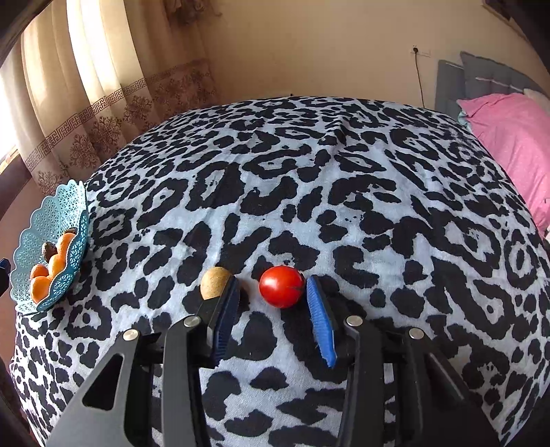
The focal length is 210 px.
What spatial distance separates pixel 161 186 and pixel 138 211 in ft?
0.15

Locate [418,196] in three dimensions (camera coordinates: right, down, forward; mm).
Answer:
(142, -30, 171)

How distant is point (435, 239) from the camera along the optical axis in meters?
0.14

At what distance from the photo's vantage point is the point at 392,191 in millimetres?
179

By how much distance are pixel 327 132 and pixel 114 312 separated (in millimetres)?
318

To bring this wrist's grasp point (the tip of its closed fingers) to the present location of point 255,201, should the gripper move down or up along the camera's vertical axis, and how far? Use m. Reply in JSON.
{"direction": "up", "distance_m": 0.061}

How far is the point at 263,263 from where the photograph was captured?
6.26 inches

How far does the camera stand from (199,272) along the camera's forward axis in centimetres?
16.1

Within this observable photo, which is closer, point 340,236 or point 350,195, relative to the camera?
point 340,236

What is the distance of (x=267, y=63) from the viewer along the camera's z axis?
117.4cm

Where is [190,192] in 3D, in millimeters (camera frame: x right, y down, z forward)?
(-94, -40, 225)

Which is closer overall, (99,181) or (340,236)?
(340,236)

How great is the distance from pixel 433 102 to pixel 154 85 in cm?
183.7

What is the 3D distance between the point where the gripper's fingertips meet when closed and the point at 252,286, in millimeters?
26

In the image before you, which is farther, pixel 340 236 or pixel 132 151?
pixel 132 151

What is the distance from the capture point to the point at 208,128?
1.116ft

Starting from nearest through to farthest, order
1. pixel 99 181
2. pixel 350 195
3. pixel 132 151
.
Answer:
pixel 350 195 < pixel 99 181 < pixel 132 151

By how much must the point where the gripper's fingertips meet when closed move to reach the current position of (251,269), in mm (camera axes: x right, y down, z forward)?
(-18, -5, 29)

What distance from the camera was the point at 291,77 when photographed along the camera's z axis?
1.23m

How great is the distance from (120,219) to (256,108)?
30.4 centimetres

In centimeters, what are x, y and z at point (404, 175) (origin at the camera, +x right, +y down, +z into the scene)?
(13.9, -5.5, 18.9)

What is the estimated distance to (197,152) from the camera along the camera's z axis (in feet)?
0.93

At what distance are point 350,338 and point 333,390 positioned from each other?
58mm

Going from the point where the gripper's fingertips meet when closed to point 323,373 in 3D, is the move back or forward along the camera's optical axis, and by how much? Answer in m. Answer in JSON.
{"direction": "back", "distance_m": 0.027}

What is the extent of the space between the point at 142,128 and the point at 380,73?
1.51 metres

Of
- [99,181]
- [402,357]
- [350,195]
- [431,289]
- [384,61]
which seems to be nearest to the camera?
[402,357]

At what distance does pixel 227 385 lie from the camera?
0.10 meters
